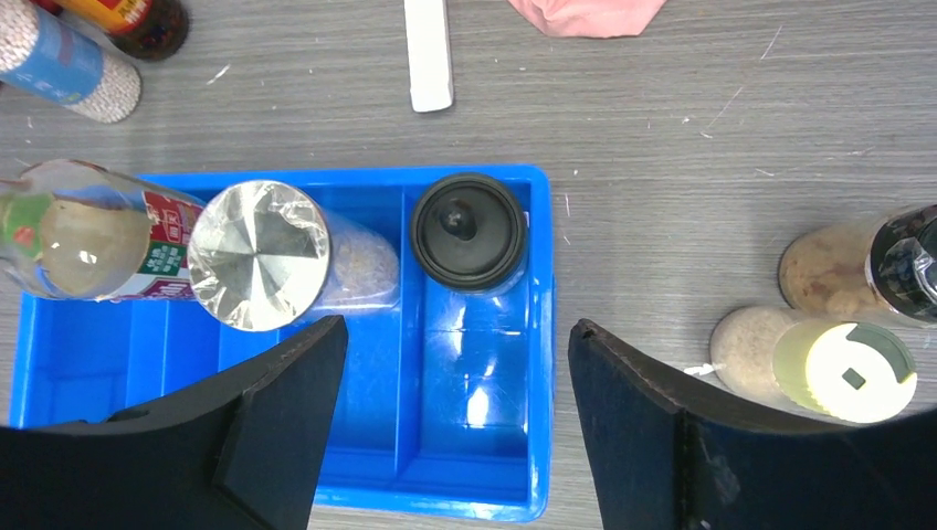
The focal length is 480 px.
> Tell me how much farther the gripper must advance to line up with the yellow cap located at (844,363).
Roughly 2.7 centimeters ahead of the tips.
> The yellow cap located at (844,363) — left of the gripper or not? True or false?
False.
